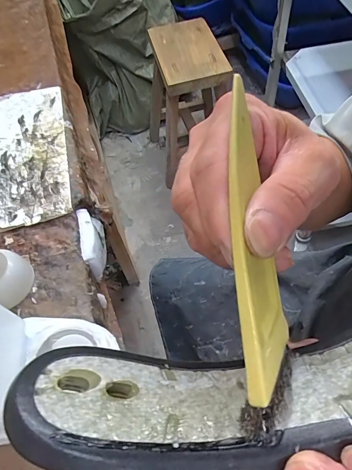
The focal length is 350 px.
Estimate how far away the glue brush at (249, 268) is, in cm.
14.6
